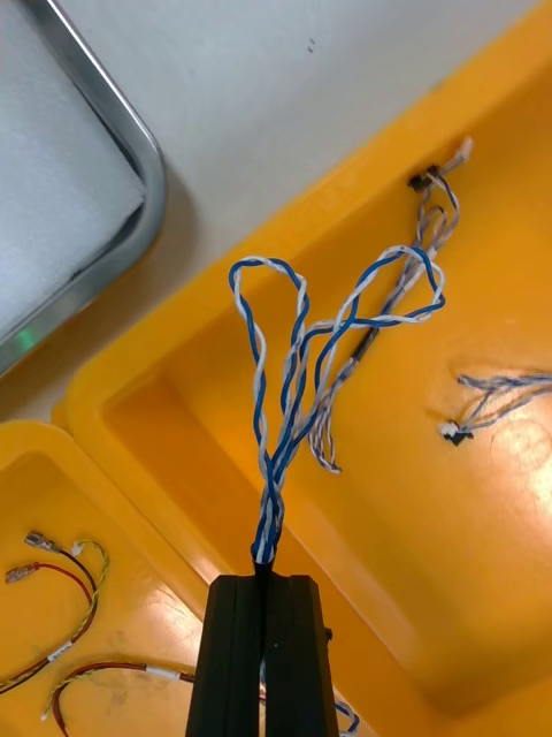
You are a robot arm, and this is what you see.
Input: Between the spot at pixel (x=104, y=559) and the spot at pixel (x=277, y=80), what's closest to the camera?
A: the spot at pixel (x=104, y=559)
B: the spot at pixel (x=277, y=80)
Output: B
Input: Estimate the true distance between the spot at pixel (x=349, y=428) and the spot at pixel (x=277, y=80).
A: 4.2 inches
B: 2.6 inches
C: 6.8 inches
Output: C
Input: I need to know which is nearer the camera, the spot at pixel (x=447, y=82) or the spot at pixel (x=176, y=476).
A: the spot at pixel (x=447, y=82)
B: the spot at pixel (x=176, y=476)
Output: A
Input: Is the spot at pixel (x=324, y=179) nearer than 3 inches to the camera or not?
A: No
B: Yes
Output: A
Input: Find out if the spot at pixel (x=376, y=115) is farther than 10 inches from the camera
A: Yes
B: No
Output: B
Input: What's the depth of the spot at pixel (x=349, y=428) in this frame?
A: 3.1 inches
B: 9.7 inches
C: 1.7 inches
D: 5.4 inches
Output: B
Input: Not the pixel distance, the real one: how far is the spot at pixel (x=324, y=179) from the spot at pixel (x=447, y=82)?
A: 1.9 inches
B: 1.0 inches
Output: A
